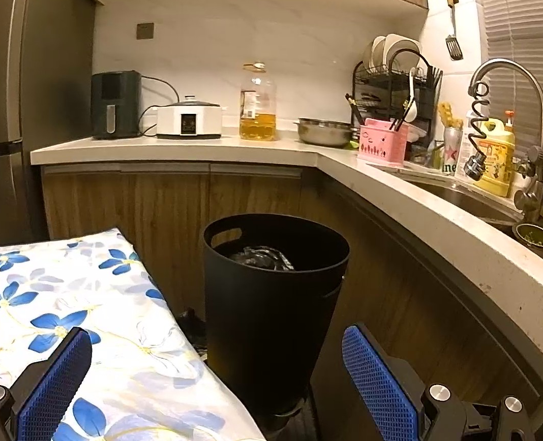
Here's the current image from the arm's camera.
**Question:** Distance of point (x=328, y=405) relative to point (x=385, y=317) in metres?
**Answer:** 0.402

**Question:** Judging by depth only, is point (x=258, y=207) nearer to the viewer than point (x=385, y=317)? Yes or no?
**Answer:** no

**Question:** Looking at this photo, would you say point (x=318, y=267) is nearer to the camera than point (x=223, y=212)? Yes or no?
**Answer:** yes

**Question:** Estimate the distance between the camera and point (x=238, y=0). [metres]
**Answer:** 1.251

**Question:** Which is at less depth: point (x=143, y=411) or point (x=328, y=405)?
**Answer:** point (x=143, y=411)

